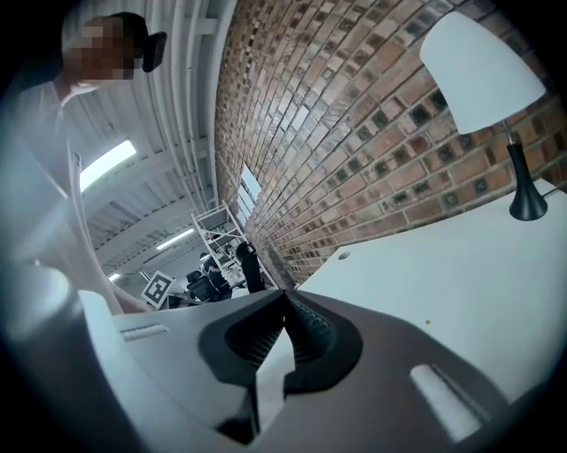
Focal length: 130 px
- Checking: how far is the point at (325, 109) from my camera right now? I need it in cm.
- Estimated at 38.5 cm.
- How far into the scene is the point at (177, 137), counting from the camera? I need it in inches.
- The camera is 54.2 in from the point at (177, 137).
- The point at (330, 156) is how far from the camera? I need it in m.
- About 0.478 m.
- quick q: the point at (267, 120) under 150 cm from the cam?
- yes
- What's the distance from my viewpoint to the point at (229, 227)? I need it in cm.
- 295.8 cm, roughly.
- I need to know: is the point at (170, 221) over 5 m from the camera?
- no
